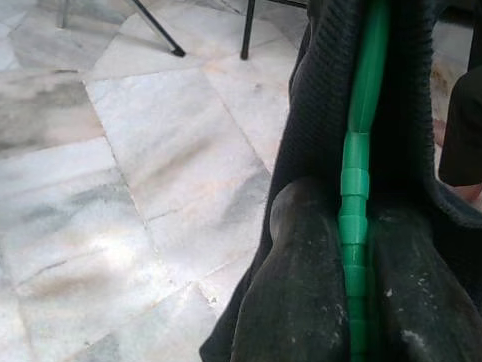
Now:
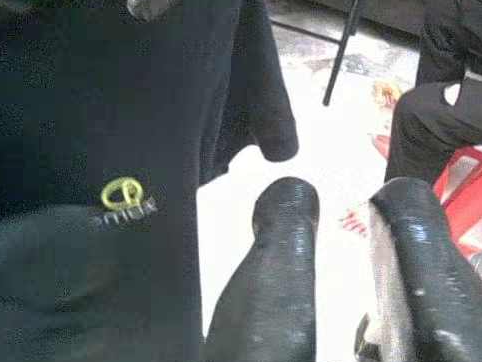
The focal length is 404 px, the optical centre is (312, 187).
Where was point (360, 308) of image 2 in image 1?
hidden
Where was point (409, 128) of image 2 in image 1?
[468, 113]
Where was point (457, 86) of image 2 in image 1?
out of view
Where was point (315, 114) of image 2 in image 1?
hidden
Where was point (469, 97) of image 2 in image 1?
out of view
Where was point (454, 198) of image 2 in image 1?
out of view
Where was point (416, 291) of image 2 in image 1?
on the gripper
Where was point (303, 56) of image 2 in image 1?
hidden
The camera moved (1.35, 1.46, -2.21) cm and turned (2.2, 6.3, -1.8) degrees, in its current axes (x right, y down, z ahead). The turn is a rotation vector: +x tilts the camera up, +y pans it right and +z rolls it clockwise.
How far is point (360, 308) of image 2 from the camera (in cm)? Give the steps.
Same point in image 1: hidden, so can't triangulate
Depth ≈ 92.6 cm
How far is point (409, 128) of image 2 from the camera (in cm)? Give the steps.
Same point in image 1: (468, 113)
Lens distortion: small
Corrected for the turn = (468, 113) rotated by (-2.2, -6.3, 1.8) degrees = (420, 135)
Shift in x = 420 − 409 = 11 px
Pixels from centre = 420 − 312 = 108 px
Depth = (focal length × move right − pixels from centre × move ahead) ÷ shift = (404 × 1.35 − 108 × (-2.21)) ÷ 11 = (545.4 − (-238.68)) ÷ 11 = 784.08 ÷ 11 = 71.3 cm
